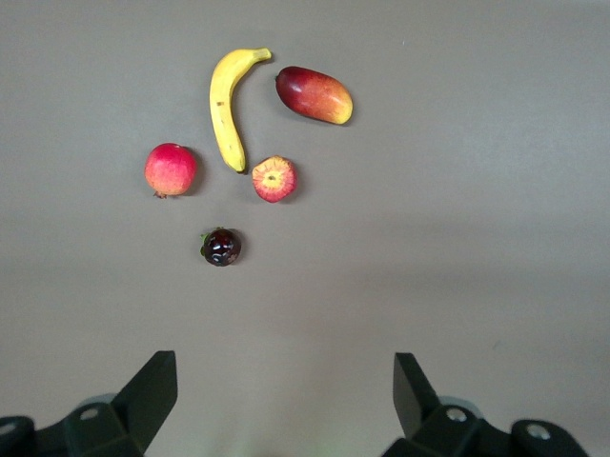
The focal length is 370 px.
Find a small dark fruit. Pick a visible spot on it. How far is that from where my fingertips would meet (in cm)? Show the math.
Where the fingertips would meet: at (284, 372), depth ≈ 16.4 cm
Small dark fruit: at (220, 248), depth ≈ 57.9 cm
Ahead = object depth - fingertip depth = 57.9 - 16.4 = 41.5 cm
Right of the fingertips ≈ -12.6 cm
Down from the fingertips ≈ -3.8 cm
Distance = sqrt(ahead^2 + right^2 + down^2) = sqrt(41.5^2 + (-12.6)^2 + (-3.8)^2) = 43.5 cm
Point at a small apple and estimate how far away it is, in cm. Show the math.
Pixel: (274, 178)
Edge pixels: (254, 189), (294, 169)
Size in pixels = sqrt((294 - 254)^2 + (189 - 169)^2) = 45 px
True size ≈ 6.6 cm
Depth = focal length * true size / size in pixels = 370 * 6.6 / 45 = 54.3 cm
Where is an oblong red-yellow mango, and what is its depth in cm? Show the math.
Pixel: (315, 94)
Edge pixels: (275, 82), (352, 108)
Size in pixels = sqrt((352 - 275)^2 + (108 - 82)^2) = 81 px
True size ≈ 12.0 cm
Depth = focal length * true size / size in pixels = 370 * 12.0 / 81 = 54.8 cm
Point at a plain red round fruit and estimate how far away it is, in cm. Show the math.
Pixel: (171, 168)
Edge pixels: (161, 197), (179, 144)
Size in pixels = sqrt((179 - 161)^2 + (197 - 144)^2) = 56 px
True size ≈ 8.5 cm
Depth = focal length * true size / size in pixels = 370 * 8.5 / 56 = 56.2 cm
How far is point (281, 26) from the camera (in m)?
0.57
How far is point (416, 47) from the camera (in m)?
0.57
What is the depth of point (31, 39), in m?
0.58
